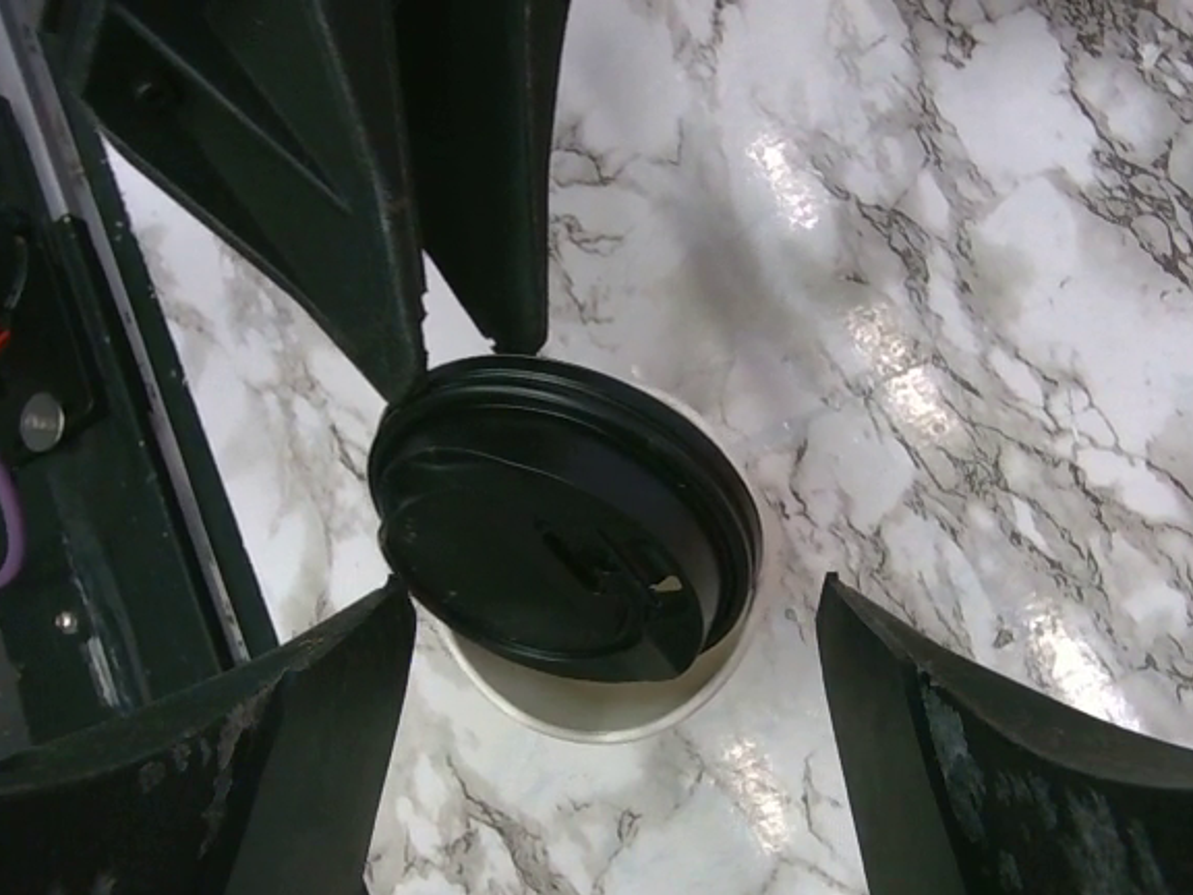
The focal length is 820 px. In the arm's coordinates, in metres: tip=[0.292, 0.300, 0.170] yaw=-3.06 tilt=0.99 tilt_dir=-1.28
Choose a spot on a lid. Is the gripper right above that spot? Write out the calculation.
Lid: pixel (568, 523)
Where the gripper would land: (641, 605)
Gap right in the image ≈ -0.011 m
Gap up in the image ≈ 0.016 m
Image right, in the arm's axes = (cos(yaw), sin(yaw)) = (cos(-3.06), sin(-3.06)) = (-0.997, -0.082)
Image up, in the arm's axes = (-sin(yaw), cos(yaw)) = (0.082, -0.997)
Move = gap right × image right + gap up × image up = -0.011 × (-0.997, -0.082) + 0.016 × (0.082, -0.997) = (0.012, -0.015) m
Goal = tip + move = (0.292, 0.300) + (0.012, -0.015) = (0.304, 0.285) m
Length of the move = √(0.012² + (-0.015)²) = 0.019 m
Lined up (within 0.02 m)? 0.019 < 0.02, so yes
